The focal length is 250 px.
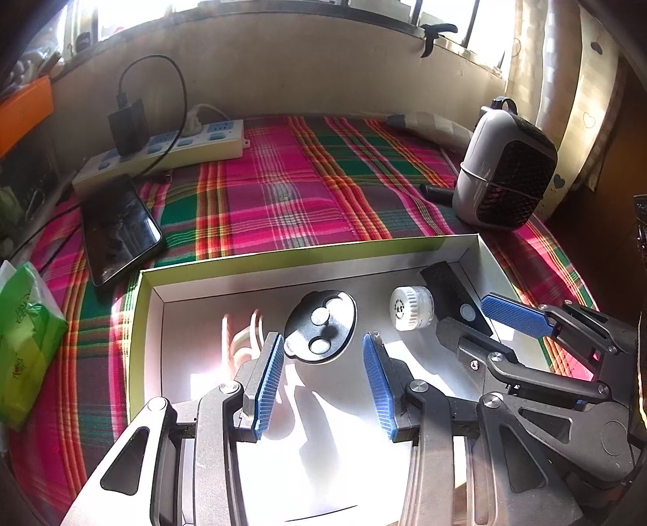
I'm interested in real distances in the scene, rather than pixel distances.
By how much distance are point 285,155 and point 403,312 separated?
229mm

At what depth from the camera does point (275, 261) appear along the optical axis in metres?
0.141

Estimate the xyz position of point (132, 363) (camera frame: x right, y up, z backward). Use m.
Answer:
(-0.091, -0.042, -0.088)

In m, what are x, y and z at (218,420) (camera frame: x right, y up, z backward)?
(-0.031, -0.043, -0.061)

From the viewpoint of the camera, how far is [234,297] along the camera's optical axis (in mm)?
152

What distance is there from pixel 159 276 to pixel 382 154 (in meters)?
0.304

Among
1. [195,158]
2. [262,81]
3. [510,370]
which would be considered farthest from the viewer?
[262,81]

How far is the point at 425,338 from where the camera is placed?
0.498ft

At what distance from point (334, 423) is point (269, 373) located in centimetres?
5.7

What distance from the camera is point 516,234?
0.819 ft

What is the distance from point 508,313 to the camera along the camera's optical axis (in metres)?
0.132

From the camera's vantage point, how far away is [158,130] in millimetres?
290

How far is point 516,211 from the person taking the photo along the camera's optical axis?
0.666 ft

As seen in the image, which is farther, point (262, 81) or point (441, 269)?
point (262, 81)

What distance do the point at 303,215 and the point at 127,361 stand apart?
170 millimetres

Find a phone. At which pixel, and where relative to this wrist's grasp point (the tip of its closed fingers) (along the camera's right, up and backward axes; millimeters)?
[119,226], offset (-185, 79, -37)

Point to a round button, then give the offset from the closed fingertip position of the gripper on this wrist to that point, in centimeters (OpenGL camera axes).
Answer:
[467, 311], offset (9.4, 1.1, -1.1)

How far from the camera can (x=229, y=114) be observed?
1.080ft

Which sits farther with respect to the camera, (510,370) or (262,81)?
(262,81)

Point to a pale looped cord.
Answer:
(226,337)

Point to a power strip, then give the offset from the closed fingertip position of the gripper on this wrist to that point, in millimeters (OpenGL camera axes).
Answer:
(159,149), offset (-194, 184, -92)

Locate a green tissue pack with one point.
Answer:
(24,344)

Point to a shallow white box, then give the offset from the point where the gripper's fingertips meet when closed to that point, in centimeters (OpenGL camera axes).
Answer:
(307, 259), offset (-0.9, 4.4, -1.6)
